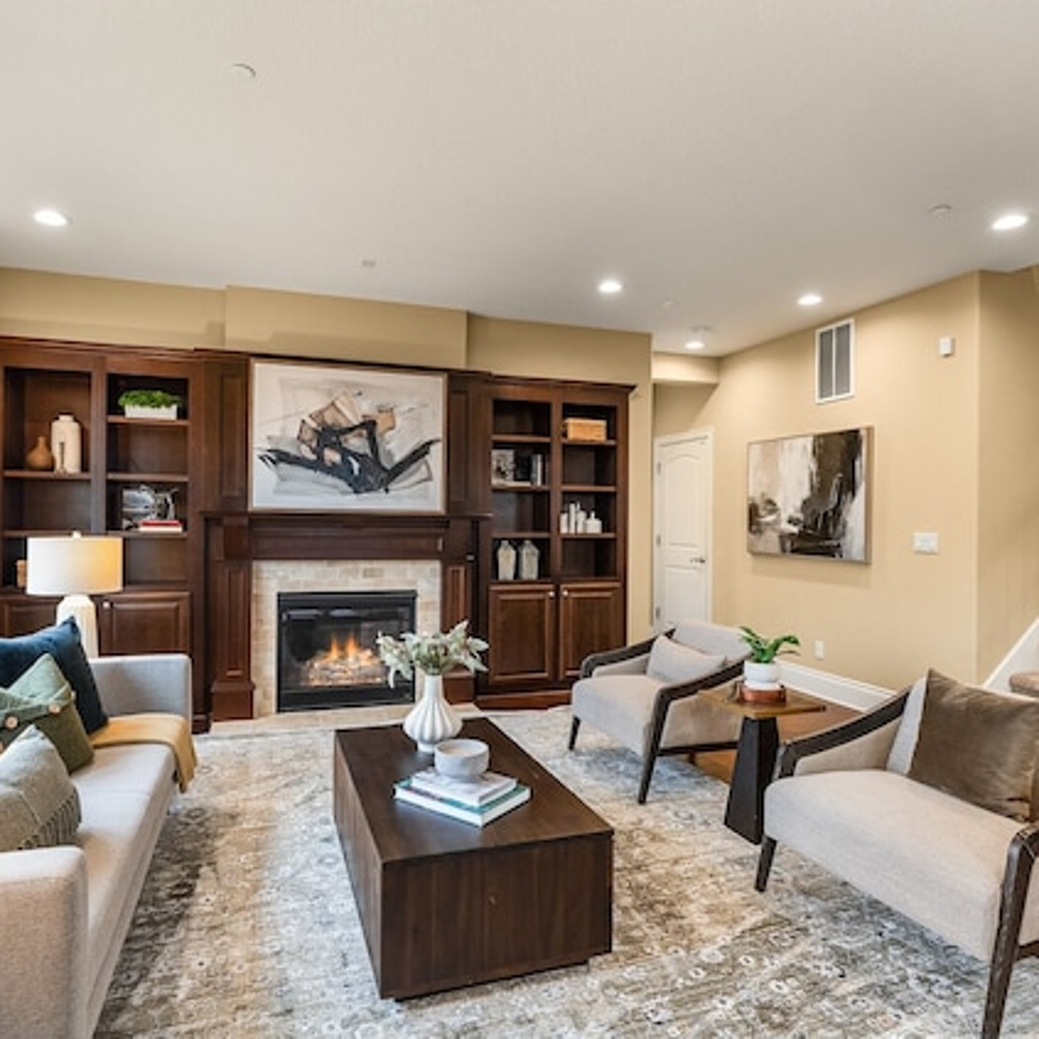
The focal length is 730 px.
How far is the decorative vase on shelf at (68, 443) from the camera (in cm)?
459.8
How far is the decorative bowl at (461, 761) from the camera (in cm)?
237.3
